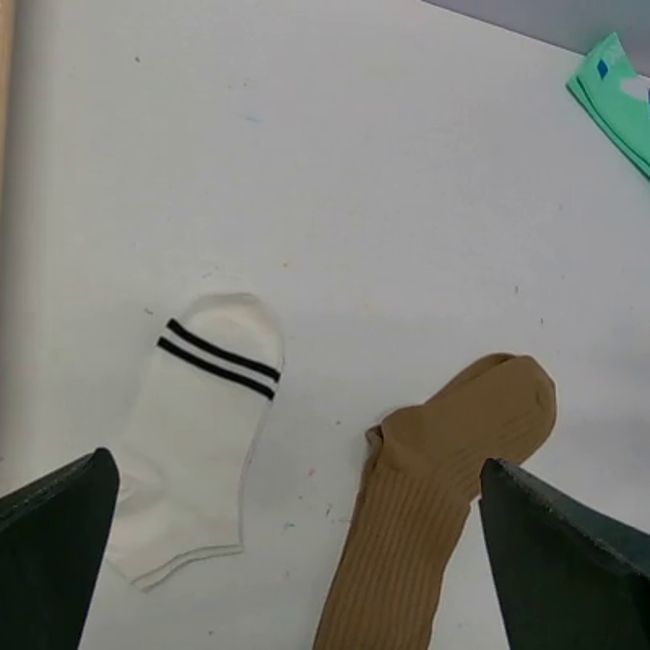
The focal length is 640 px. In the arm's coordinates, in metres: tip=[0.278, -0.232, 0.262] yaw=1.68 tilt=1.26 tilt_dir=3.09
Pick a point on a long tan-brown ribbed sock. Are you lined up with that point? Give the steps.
Long tan-brown ribbed sock: at (494, 410)
Spot straight below the gripper: (115, 552)
Error right in the picture ~ 0.267 m
Error up in the picture ~ 0.121 m
Picture right, in the arm's axes = (cos(yaw), sin(yaw)) = (cos(1.68), sin(1.68)) = (-0.109, 0.994)
Picture up, in the arm's axes = (-sin(yaw), cos(yaw)) = (-0.994, -0.109)
Move = error right * picture right + error up * picture up = 0.267 * (-0.109, 0.994) + 0.121 * (-0.994, -0.109) = (-0.149, 0.252) m
New position = tip + move = (0.278, -0.232) + (-0.149, 0.252) = (0.129, 0.020) m
Length of the move = sqrt((-0.149)**2 + 0.252**2) = 0.293 m
Lined up (within 0.02 m)? 0.293 >= 0.02, so no
